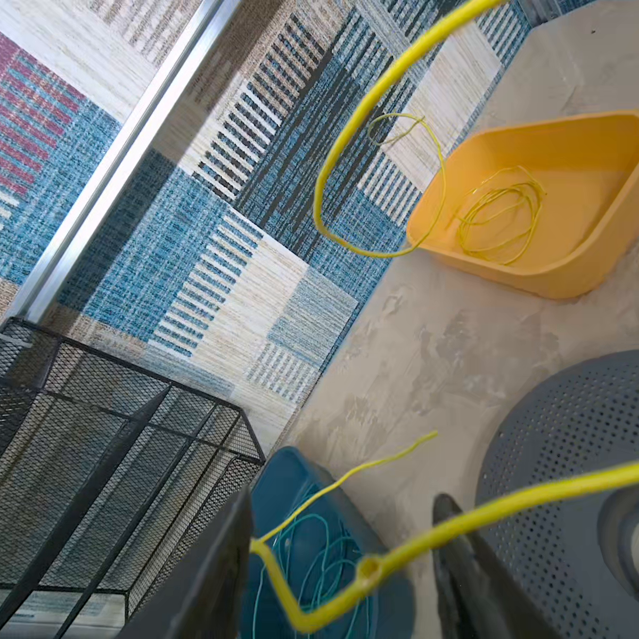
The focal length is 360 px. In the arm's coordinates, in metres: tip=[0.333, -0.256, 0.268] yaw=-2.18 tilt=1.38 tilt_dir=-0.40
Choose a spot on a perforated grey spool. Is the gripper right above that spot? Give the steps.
Perforated grey spool: at (632, 404)
Going straight down, the gripper lands at: (602, 611)
Offset right in the picture ~ 0.061 m
Offset up in the picture ~ 0.083 m
Picture right, in the arm's axes = (cos(yaw), sin(yaw)) = (cos(-2.18), sin(-2.18)) = (-0.572, -0.820)
Picture up, in the arm's axes = (-sin(yaw), cos(yaw)) = (0.820, -0.572)
Move = offset right * picture right + offset up * picture up = 0.061 * (-0.572, -0.820) + 0.083 * (0.820, -0.572) = (0.033, -0.097) m
Goal = tip + move = (0.333, -0.256) + (0.033, -0.097) = (0.366, -0.353) m
Length of the move = sqrt(0.033**2 + (-0.097)**2) = 0.102 m
Lined up (within 0.02 m)? 0.102 >= 0.02, so no
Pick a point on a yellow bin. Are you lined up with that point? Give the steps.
Yellow bin: at (590, 156)
Going straight down, the gripper lands at: (602, 611)
Offset right in the picture ~ 0.151 m, ignoring height (the point only appears left of the landing spot because of the viewpoint)
Offset up in the picture ~ 0.334 m
Picture right, in the arm's axes = (cos(yaw), sin(yaw)) = (cos(-2.18), sin(-2.18)) = (-0.572, -0.820)
Picture up, in the arm's axes = (-sin(yaw), cos(yaw)) = (0.820, -0.572)
Move = offset right * picture right + offset up * picture up = 0.151 * (-0.572, -0.820) + 0.334 * (0.820, -0.572) = (0.188, -0.315) m
Goal = tip + move = (0.333, -0.256) + (0.188, -0.315) = (0.521, -0.571) m
Length of the move = sqrt(0.188**2 + (-0.315)**2) = 0.367 m
Lined up (within 0.02 m)? 0.367 >= 0.02, so no
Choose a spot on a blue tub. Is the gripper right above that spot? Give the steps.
Blue tub: at (292, 477)
Going straight down, the gripper lands at: (602, 611)
Offset right in the picture ~ -0.317 m
Offset up in the picture ~ 0.174 m
Picture right, in the arm's axes = (cos(yaw), sin(yaw)) = (cos(-2.18), sin(-2.18)) = (-0.572, -0.820)
Picture up, in the arm's axes = (-sin(yaw), cos(yaw)) = (0.820, -0.572)
Move = offset right * picture right + offset up * picture up = -0.317 * (-0.572, -0.820) + 0.174 * (0.820, -0.572) = (0.324, 0.160) m
Goal = tip + move = (0.333, -0.256) + (0.324, 0.160) = (0.657, -0.096) m
Length of the move = sqrt(0.324**2 + 0.160**2) = 0.361 m
Lined up (within 0.02 m)? 0.361 >= 0.02, so no
